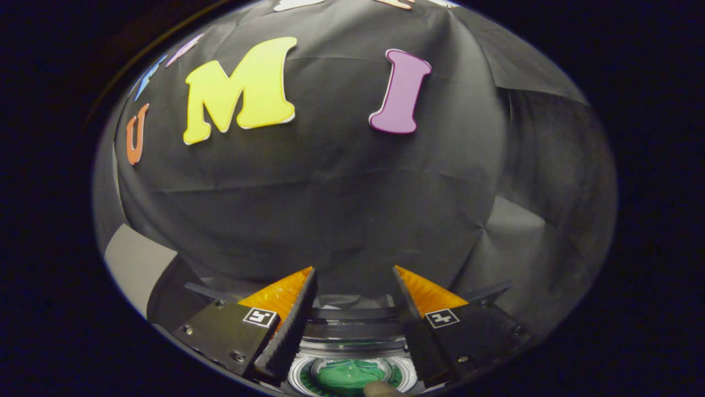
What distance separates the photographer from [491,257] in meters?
0.40

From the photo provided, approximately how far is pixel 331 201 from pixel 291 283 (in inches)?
13.62

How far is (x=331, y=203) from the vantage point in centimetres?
45.2

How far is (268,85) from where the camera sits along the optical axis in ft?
0.87

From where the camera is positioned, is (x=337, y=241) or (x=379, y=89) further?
(x=337, y=241)

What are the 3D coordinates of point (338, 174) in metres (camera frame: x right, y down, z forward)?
(-0.046, -0.072, 0.417)

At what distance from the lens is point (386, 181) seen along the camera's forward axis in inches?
17.41

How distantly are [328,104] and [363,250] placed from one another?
1.540 feet

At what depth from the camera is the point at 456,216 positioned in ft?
1.56

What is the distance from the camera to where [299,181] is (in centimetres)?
41.0

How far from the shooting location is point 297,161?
384 mm

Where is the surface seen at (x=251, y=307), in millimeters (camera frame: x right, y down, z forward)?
(-57, 66, 64)

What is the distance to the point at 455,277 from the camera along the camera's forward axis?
0.52m

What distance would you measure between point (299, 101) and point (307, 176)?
20.5 centimetres

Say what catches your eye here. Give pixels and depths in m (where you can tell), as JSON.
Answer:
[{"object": "pale table", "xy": [133, 265]}, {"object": "washing machine", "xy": [353, 371]}, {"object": "black cloth wall", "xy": [330, 193], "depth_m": 0.440}]

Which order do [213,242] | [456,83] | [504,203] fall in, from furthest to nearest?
[213,242]
[504,203]
[456,83]

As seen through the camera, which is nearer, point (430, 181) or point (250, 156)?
point (250, 156)

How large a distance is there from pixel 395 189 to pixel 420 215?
124mm
